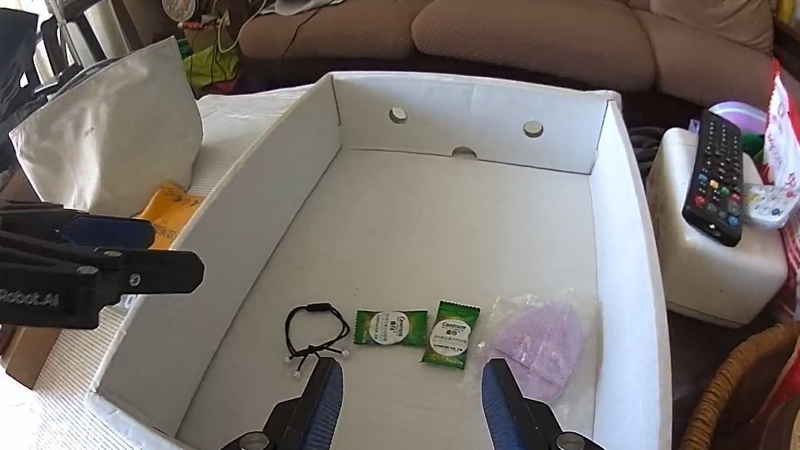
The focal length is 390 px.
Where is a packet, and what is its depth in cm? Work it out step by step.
Location: (456, 319)
Opposite edges: (431, 329), (468, 339)
Size in the image = √((468 - 431)² + (339 - 329)²) = 38 px
True size ≈ 3.0 cm
Distance from the camera = focal length × true size / size in the image = 390 × 3.0 / 38 = 30.8 cm
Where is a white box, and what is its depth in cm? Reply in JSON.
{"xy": [351, 208], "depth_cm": 40.0}
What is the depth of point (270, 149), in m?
0.327
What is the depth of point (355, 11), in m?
0.928
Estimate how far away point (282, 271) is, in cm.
35.3
